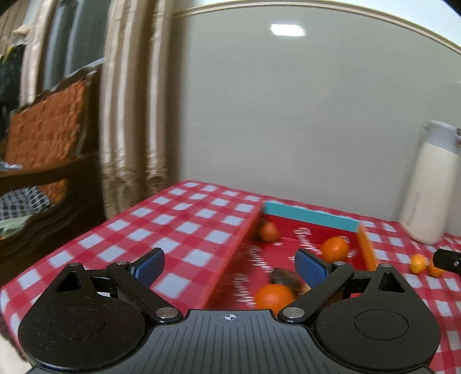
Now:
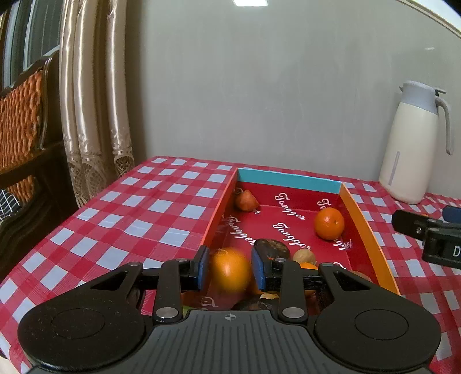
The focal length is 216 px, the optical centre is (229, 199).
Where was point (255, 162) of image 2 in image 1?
[282, 195]
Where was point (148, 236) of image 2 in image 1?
[173, 254]
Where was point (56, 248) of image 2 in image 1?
[83, 250]
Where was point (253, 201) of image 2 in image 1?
[274, 233]
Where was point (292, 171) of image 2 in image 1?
[316, 207]
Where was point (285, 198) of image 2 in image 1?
[305, 232]
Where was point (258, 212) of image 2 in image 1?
[277, 243]
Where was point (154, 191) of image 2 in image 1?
[183, 213]
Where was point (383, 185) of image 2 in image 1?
[403, 226]
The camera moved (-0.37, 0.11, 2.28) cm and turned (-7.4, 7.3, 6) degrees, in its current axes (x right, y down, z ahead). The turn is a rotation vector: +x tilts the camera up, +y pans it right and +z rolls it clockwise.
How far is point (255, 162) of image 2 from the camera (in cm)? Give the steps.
Same point in image 1: (282, 195)
Lens distortion: small
Corrected for the turn = (282, 195) rotated by (7.4, -7.3, -6) degrees = (252, 163)
Shift in x = 252 - 255 = -3 px, too small to triangulate
Depth: about 54.8 cm
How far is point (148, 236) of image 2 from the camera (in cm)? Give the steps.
Same point in image 1: (173, 254)
Lens distortion: too large to triangulate
Depth: about 26.2 cm
